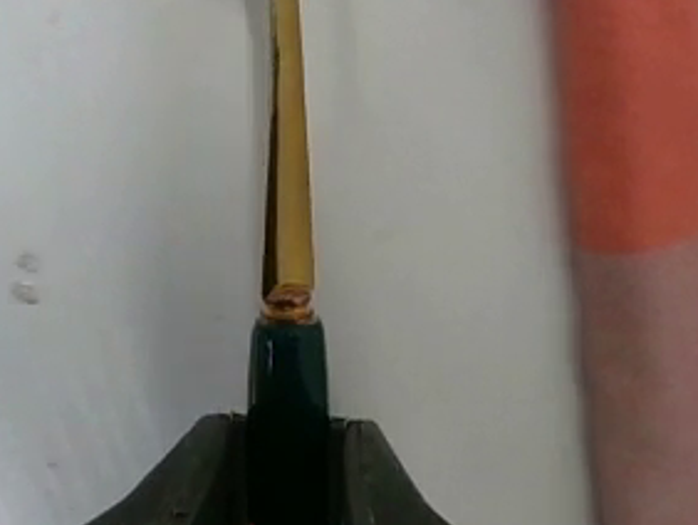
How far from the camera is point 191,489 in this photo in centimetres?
11.1

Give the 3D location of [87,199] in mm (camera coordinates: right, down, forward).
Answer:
(-42, -10, 154)

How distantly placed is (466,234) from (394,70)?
0.099 ft

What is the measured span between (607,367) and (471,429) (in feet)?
0.087

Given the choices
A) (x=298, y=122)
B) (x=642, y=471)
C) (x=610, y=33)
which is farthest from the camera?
(x=642, y=471)

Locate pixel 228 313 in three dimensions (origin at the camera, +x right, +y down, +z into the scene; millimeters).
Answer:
(-20, 9, 162)

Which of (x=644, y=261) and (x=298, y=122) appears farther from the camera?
(x=644, y=261)

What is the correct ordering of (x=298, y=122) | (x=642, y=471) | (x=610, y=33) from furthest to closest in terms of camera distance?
(x=642, y=471) → (x=610, y=33) → (x=298, y=122)

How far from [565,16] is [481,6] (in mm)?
13

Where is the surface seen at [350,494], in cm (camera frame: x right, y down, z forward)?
(0.0, 2.7, 11.0)

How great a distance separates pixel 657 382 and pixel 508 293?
0.033 meters

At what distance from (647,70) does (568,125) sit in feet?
0.049

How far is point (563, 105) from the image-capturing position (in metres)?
0.163

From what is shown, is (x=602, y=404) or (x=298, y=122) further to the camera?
(x=602, y=404)

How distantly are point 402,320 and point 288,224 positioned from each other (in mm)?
40

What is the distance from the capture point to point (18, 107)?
14.9 cm

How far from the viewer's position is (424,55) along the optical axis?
0.522ft

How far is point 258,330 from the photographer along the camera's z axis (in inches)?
5.41

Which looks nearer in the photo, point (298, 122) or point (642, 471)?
point (298, 122)

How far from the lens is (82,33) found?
0.149m

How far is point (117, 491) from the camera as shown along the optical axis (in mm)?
166

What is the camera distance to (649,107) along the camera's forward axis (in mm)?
162

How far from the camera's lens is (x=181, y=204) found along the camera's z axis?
0.157 metres
